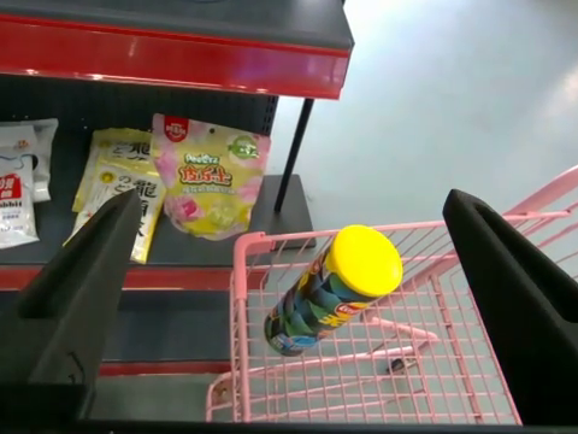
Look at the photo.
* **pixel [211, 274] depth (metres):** 0.64
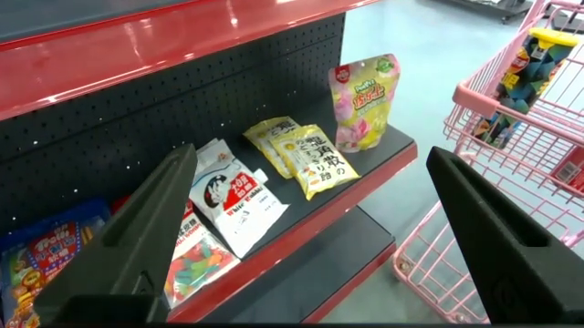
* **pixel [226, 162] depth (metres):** 0.61
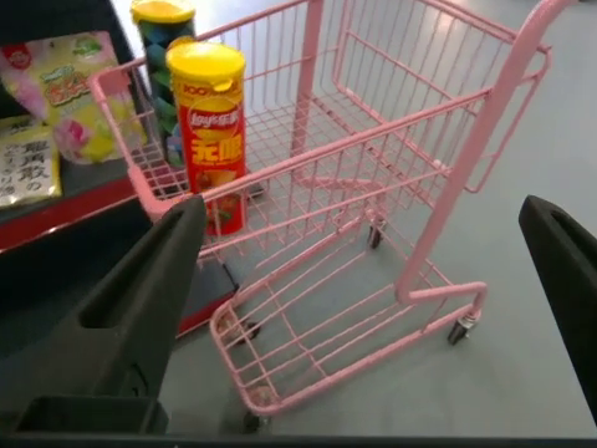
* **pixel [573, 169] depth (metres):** 1.45
